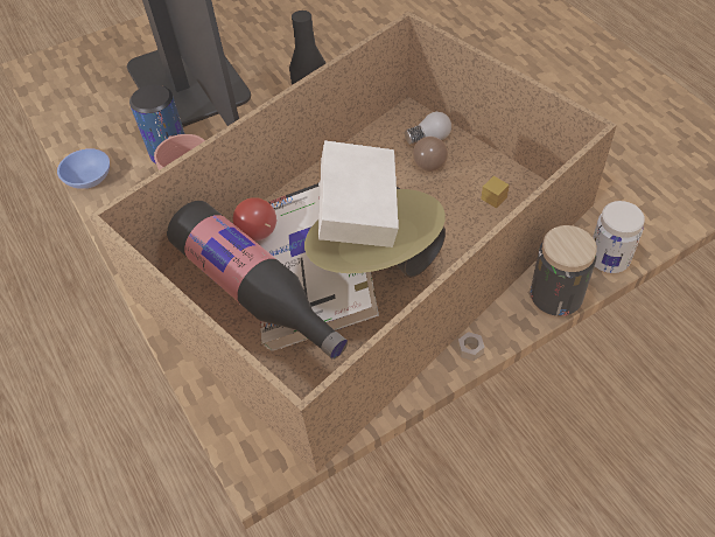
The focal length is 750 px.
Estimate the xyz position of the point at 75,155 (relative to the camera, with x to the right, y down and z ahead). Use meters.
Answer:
(-0.459, -0.184, 1.256)

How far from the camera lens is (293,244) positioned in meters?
1.075

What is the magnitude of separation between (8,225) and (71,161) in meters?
1.214

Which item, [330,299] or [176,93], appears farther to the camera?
[176,93]

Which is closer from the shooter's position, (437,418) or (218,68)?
(218,68)

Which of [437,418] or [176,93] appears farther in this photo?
[437,418]

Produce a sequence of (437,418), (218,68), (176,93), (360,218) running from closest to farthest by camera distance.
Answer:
(360,218)
(218,68)
(176,93)
(437,418)

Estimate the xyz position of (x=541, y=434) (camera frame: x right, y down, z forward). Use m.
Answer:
(0.453, 0.409, 1.815)

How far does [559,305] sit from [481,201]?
0.788 feet

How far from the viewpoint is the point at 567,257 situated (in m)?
0.959

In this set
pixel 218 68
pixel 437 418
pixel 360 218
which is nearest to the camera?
pixel 360 218

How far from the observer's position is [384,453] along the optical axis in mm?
1812

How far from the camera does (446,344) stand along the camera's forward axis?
101.8 cm

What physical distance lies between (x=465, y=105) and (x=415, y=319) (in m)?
0.495

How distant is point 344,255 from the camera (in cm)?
99.5

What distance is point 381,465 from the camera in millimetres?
1795

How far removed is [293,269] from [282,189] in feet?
0.685

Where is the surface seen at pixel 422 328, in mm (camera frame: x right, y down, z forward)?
(81, 74, 919)

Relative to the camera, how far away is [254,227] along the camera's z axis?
41.61 inches

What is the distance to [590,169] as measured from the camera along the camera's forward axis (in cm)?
105.7

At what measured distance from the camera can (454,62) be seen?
1193 millimetres

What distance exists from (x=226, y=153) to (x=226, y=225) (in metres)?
0.120

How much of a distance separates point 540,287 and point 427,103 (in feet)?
1.482
